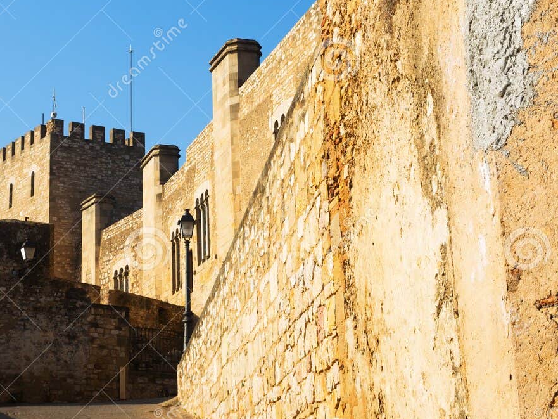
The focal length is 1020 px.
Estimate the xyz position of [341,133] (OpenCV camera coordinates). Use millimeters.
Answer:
(355, -432, 5789)

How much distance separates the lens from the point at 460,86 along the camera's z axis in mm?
3773

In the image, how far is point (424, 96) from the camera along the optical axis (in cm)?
424

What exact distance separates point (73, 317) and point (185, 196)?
8651mm

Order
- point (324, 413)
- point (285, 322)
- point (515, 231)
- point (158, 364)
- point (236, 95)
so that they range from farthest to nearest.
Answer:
point (236, 95)
point (158, 364)
point (285, 322)
point (324, 413)
point (515, 231)

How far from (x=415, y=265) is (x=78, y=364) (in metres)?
14.8

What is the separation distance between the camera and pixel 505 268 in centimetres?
338

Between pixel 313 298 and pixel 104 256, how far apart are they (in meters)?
28.3

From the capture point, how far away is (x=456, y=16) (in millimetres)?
3854

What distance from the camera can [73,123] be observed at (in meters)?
44.3

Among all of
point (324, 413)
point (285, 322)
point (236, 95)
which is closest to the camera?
point (324, 413)

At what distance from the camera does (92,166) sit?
43793mm

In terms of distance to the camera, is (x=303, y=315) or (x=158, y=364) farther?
(x=158, y=364)

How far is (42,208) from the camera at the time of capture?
1696 inches

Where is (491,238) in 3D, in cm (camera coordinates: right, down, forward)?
(72, 10, 351)

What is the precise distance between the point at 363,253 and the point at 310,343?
134 centimetres

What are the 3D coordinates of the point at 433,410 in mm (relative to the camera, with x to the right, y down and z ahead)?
(616, 800, 4130)

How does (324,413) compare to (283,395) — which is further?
(283,395)

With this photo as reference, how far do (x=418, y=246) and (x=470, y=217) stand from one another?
642 millimetres

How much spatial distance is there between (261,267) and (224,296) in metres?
2.15

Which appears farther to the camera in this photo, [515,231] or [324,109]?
[324,109]

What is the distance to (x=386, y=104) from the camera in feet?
15.9

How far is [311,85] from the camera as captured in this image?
6.65 m
